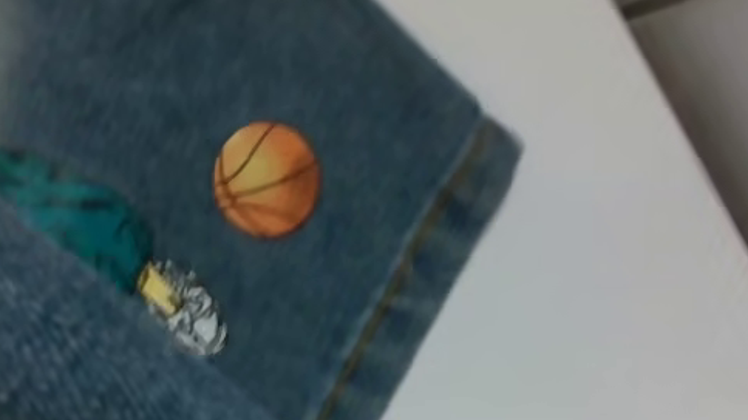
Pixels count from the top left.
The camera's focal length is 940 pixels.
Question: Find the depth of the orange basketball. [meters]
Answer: 0.242

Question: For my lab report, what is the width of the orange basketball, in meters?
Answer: 0.028

